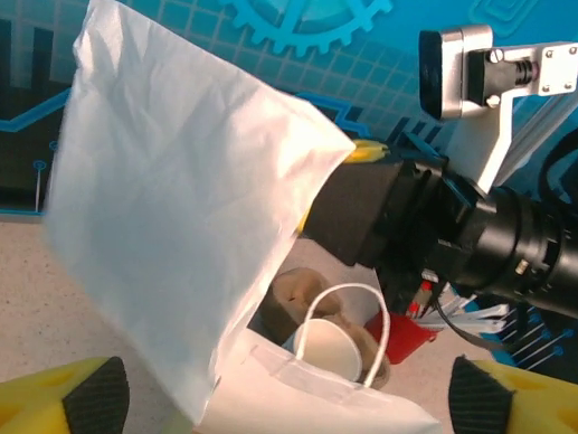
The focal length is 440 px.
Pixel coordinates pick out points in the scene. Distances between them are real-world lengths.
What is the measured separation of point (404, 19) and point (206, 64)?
20.89 inches

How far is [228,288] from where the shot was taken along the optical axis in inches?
8.15

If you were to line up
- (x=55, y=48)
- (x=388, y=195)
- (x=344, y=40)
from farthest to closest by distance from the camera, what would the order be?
(x=344, y=40), (x=55, y=48), (x=388, y=195)

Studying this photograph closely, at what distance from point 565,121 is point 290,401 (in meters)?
0.804

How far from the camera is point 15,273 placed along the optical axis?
0.593 m

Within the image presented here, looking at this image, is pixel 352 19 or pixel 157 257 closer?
pixel 157 257

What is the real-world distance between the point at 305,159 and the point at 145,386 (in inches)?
18.79

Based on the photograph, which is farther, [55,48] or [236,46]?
[236,46]

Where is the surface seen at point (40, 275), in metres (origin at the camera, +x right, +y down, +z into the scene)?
(-0.353, 0.083, 0.608)

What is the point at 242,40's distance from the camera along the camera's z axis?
1.962ft

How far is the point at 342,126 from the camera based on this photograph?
0.772 metres

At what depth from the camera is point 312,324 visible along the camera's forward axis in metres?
0.534

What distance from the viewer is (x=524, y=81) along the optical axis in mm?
187

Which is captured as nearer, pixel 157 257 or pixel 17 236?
pixel 157 257

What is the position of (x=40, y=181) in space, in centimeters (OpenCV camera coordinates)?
(-38.0, -5.4, 65.6)

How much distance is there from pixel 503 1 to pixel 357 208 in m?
0.650

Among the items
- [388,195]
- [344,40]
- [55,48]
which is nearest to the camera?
[388,195]

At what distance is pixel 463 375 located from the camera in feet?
0.284

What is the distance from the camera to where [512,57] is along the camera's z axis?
0.185 metres

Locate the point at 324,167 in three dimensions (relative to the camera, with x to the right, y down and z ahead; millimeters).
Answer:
(17, -23, 205)

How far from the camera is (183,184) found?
0.220m

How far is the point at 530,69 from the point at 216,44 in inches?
19.01

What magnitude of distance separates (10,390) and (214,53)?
587 millimetres
